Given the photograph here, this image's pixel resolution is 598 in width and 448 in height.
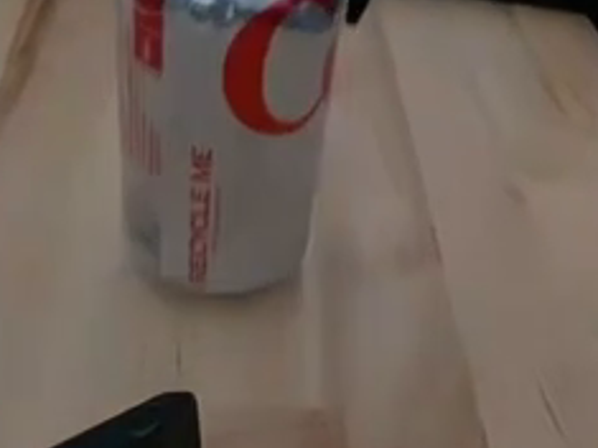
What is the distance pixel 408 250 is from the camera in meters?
0.332

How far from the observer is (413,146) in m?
0.396

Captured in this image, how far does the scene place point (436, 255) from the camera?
13.04 inches

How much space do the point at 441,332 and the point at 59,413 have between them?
0.429 feet

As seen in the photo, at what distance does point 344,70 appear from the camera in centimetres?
44.9

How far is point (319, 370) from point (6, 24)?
10.48 inches

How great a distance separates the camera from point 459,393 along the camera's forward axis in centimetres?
27.2

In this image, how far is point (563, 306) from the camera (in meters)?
0.314

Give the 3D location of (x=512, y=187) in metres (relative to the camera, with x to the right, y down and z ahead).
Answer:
(0.100, -0.017, 0.378)

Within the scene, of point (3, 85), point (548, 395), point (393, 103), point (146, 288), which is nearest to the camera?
point (548, 395)

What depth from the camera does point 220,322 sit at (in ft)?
0.946

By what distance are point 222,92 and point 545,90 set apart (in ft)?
0.895

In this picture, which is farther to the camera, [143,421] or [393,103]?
[393,103]

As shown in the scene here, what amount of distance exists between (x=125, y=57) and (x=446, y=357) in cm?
14.3

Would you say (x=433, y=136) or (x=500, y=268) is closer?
(x=500, y=268)

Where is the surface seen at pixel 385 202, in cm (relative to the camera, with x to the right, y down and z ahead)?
(3.8, -0.9, 35.6)

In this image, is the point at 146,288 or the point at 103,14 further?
the point at 103,14

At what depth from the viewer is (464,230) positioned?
346 millimetres

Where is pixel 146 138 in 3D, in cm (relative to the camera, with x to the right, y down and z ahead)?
(-4.5, -2.5, 26.5)

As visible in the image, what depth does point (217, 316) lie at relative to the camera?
0.290 meters

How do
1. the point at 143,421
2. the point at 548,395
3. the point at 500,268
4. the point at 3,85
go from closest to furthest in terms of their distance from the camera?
the point at 143,421 → the point at 548,395 → the point at 500,268 → the point at 3,85

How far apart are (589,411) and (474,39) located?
0.292 meters

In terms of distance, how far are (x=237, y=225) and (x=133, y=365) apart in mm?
56
